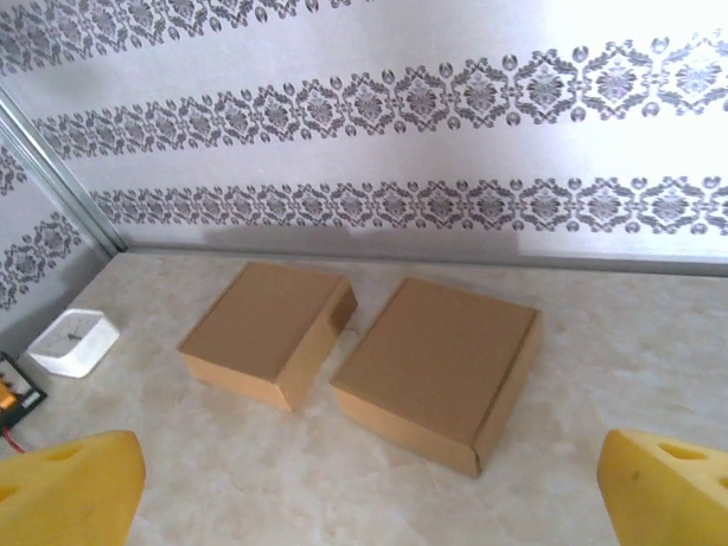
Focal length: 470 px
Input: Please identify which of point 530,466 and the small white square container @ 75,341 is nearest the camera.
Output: Point 530,466
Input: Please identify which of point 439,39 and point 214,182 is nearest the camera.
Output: Point 439,39
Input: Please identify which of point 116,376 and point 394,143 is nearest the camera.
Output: Point 394,143
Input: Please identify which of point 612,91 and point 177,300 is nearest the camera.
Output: Point 612,91
